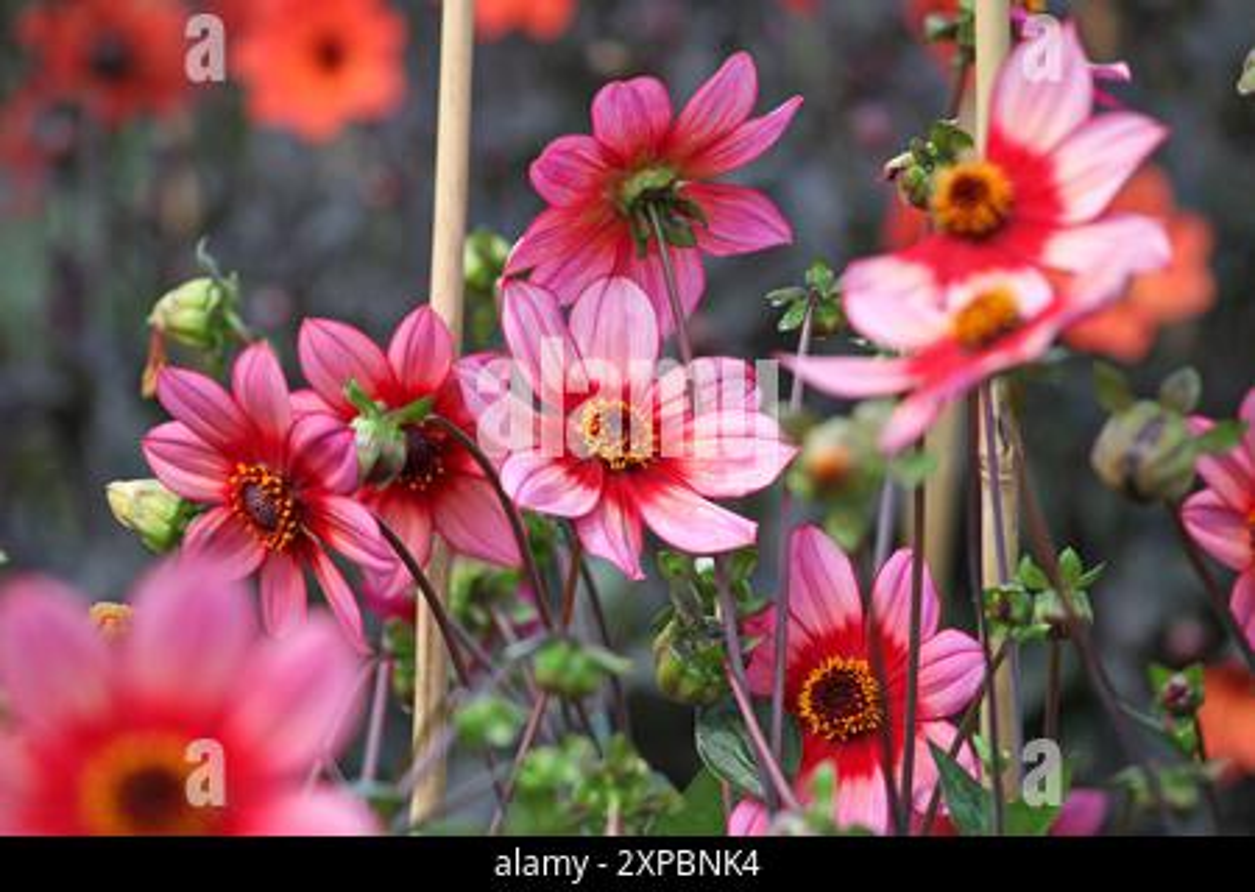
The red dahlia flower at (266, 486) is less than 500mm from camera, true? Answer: no
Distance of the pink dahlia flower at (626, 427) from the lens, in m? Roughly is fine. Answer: ~0.87m
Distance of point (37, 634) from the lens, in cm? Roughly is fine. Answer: ~69cm
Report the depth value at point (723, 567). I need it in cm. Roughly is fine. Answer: ~84cm
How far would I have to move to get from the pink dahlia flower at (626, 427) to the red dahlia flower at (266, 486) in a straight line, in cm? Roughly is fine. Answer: ~9cm
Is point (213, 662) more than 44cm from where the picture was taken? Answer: yes
